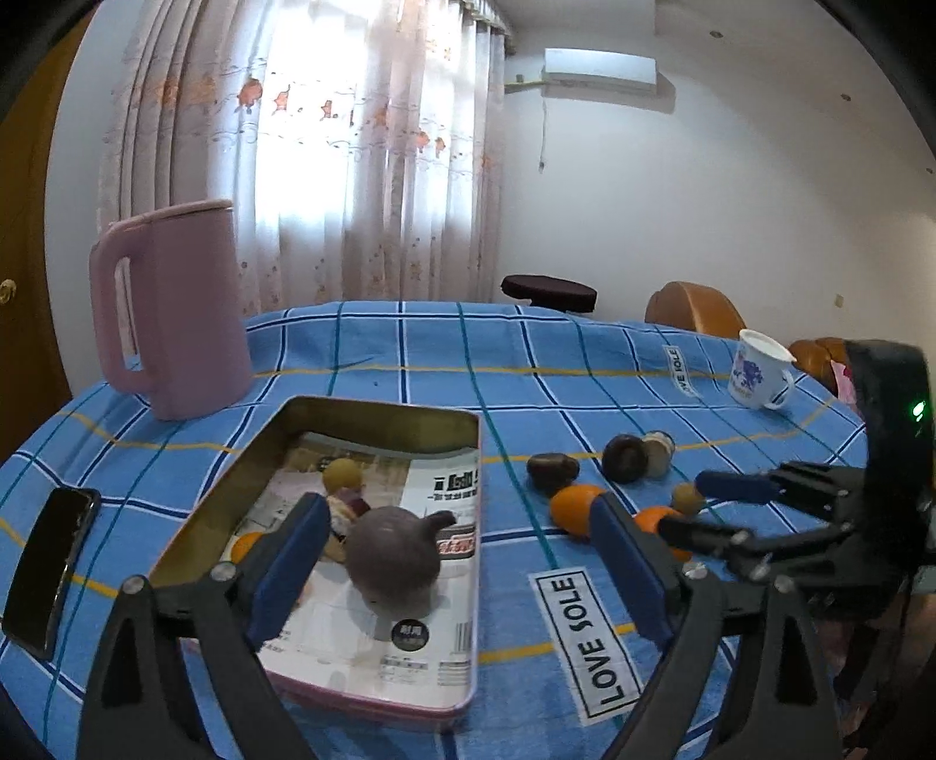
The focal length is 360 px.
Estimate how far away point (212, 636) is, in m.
0.046
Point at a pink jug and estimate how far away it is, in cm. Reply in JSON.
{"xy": [196, 370], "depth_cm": 28.6}
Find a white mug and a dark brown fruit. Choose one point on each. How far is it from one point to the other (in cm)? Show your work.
White mug: at (761, 365), depth ≈ 36.7 cm
Dark brown fruit: at (550, 470), depth ≈ 23.8 cm
Difference in the image plane ≈ 37.7 cm
Depth difference = 36.7 - 23.8 = 12.9 cm
Total distance = √(difference in the image plane² + depth difference²) = √(37.7² + 12.9²) = 39.8 cm
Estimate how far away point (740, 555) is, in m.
0.106
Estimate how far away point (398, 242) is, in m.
1.472
